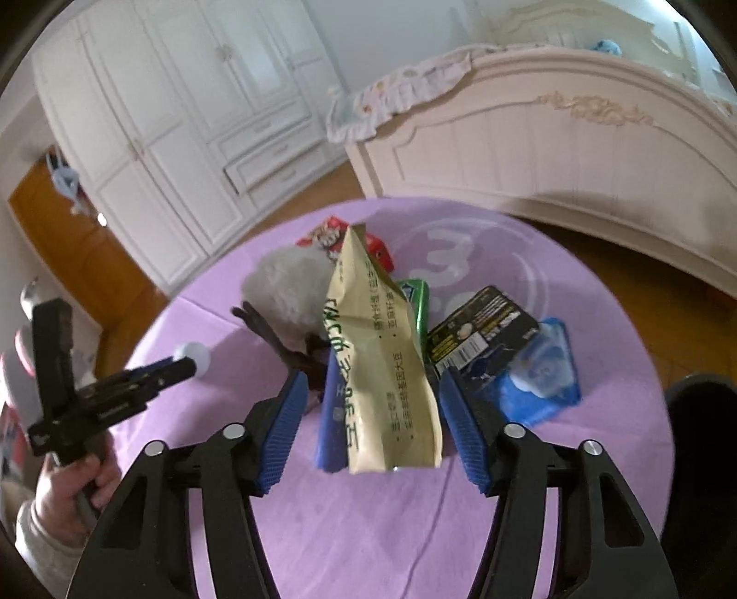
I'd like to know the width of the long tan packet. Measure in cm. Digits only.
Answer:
4.0
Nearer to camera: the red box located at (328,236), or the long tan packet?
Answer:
long tan packet
